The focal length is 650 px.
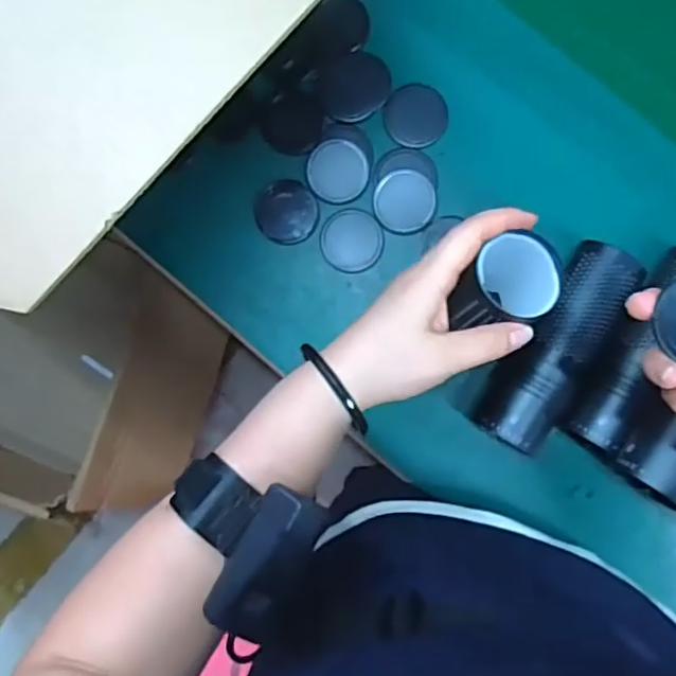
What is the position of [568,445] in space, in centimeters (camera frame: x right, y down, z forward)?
(18.6, 8.7, 52.5)

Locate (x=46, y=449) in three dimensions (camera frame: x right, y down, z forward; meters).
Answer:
(-0.530, 0.203, 1.183)

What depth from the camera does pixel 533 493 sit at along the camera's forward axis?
0.52 metres

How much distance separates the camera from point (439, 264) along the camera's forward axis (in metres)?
0.36

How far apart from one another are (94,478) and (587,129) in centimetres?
75.4

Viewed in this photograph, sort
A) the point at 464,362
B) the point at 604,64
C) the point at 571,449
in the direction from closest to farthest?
the point at 464,362 < the point at 571,449 < the point at 604,64

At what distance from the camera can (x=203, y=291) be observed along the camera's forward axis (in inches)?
20.72

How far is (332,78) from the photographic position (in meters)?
0.54

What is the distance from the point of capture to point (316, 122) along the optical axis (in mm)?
538

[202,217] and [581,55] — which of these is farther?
[581,55]

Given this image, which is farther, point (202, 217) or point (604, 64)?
point (604, 64)

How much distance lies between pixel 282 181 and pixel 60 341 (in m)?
0.80

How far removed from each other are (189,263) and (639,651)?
15.79 inches

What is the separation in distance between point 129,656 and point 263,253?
31.7cm

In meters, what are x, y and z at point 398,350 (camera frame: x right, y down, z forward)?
(0.033, 0.007, 0.349)

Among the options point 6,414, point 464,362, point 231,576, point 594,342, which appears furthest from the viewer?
point 6,414

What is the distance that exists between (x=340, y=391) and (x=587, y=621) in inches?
7.36

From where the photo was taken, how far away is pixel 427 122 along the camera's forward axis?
0.54 metres

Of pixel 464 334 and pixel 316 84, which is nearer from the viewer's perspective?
pixel 464 334

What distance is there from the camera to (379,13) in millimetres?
542

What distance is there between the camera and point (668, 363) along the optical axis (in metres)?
0.30

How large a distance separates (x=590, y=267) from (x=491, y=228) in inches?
6.01

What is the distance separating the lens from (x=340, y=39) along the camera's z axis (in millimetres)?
538
